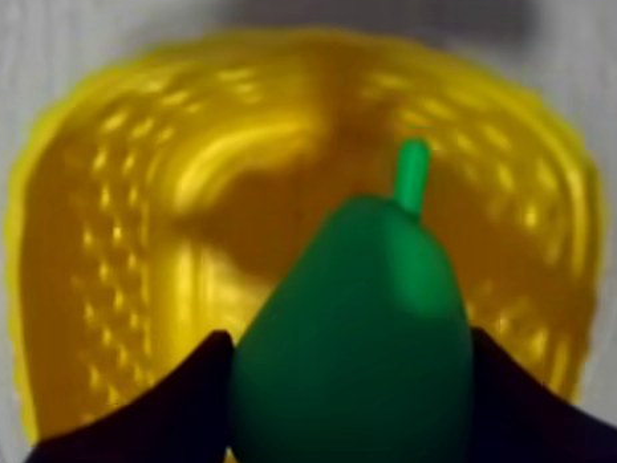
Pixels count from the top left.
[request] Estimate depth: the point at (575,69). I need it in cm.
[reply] 22.6 centimeters
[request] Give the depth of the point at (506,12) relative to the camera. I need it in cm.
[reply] 22.2 centimeters
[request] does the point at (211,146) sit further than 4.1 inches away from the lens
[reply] yes
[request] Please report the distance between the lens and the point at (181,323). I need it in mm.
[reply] 236 millimeters
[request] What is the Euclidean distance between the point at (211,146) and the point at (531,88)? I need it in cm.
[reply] 15.4 centimeters
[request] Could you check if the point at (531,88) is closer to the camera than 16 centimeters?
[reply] no
